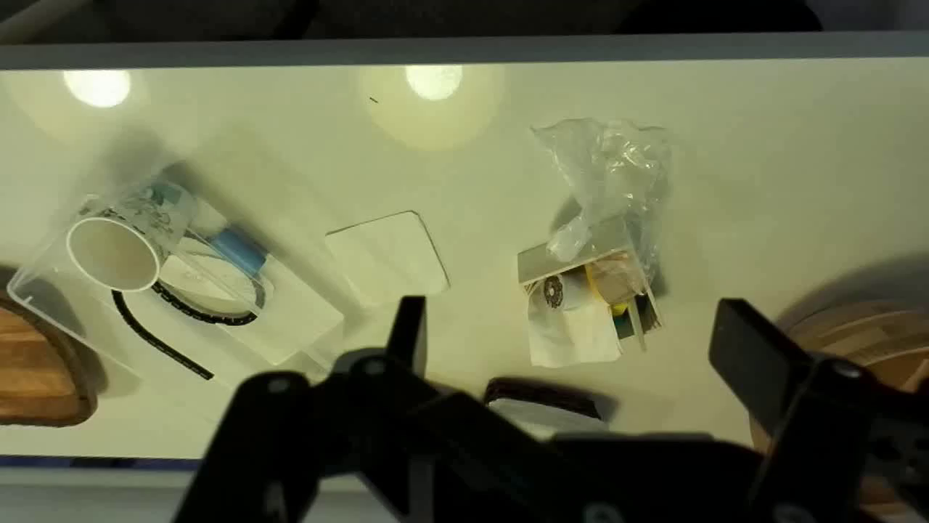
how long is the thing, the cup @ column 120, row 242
about 12.1 cm

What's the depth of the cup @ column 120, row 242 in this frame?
about 57.7 cm

